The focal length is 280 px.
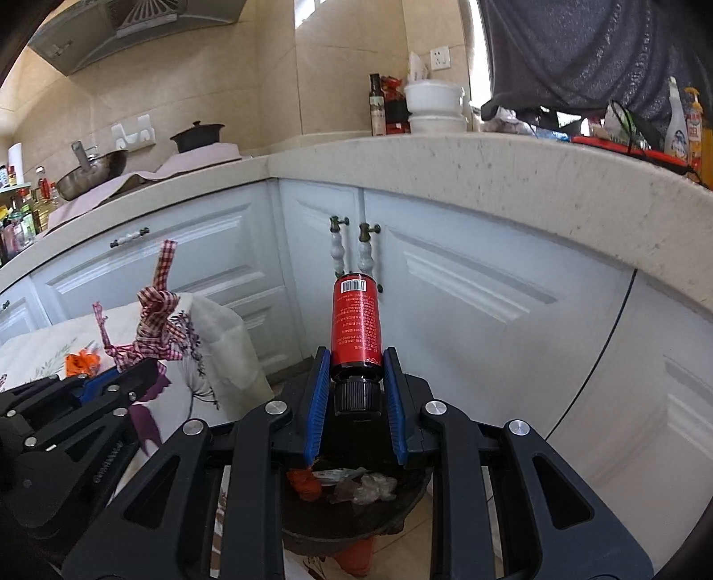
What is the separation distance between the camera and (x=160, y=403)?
0.651 ft

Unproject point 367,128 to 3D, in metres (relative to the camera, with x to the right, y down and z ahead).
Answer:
(0.034, -0.535, 0.813)

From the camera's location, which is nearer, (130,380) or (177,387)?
(130,380)

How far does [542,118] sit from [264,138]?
1056 millimetres

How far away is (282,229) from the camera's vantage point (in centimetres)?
74.3

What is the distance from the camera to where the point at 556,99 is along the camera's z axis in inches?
18.08

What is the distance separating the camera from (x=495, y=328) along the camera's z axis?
25.0 centimetres

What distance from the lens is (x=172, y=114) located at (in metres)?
0.80

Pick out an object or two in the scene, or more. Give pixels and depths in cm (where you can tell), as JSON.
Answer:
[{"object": "beige counter", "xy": [490, 164], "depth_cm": 16.7}, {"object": "black lidded pot", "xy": [195, 135], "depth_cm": 69.1}, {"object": "dark oil bottle", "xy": [378, 106], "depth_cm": 69.4}, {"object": "metal wok", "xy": [91, 171]}]

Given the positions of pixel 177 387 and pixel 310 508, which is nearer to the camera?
pixel 177 387

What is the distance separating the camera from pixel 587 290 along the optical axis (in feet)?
0.51

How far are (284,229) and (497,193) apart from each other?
25.93 inches

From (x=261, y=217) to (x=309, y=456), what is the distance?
717mm

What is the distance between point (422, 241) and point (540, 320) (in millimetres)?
159

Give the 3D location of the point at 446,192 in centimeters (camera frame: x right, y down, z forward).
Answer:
(7.5, -8.1, 21.6)

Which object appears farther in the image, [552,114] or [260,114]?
[260,114]

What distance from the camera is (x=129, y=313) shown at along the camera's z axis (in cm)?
32.6

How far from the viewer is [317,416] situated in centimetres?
8.3
